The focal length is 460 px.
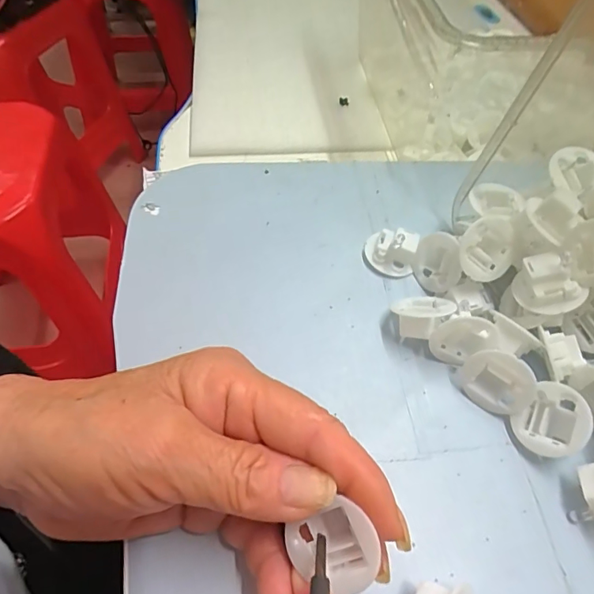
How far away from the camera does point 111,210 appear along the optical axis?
104.7cm

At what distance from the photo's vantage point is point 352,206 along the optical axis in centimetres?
29.8

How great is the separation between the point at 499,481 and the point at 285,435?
0.375 ft

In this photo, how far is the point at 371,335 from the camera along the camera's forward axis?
248mm

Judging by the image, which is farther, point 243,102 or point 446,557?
point 243,102

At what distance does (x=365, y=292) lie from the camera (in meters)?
0.262

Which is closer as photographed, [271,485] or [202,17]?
[271,485]

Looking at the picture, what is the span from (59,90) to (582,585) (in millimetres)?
1595

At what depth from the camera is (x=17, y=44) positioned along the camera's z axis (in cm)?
94.6

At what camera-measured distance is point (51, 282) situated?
2.352 ft

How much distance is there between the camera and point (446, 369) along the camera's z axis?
0.238m

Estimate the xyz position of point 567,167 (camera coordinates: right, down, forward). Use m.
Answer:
(0.143, -0.068, 0.243)

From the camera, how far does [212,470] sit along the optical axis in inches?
5.65

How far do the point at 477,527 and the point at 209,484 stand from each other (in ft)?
0.408

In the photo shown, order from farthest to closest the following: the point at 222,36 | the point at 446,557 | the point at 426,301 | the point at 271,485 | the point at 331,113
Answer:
1. the point at 222,36
2. the point at 331,113
3. the point at 426,301
4. the point at 446,557
5. the point at 271,485

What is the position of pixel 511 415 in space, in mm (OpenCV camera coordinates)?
(102, 56, 219)

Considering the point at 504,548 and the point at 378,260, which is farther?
the point at 378,260

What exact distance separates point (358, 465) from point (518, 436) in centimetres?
10.5

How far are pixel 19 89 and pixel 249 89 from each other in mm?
806

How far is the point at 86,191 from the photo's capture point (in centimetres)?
100.1

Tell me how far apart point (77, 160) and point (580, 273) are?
933 mm

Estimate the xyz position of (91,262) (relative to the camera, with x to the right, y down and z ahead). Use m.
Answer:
(-0.529, -0.090, 1.185)

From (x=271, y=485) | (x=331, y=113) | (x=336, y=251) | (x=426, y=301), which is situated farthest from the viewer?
(x=331, y=113)
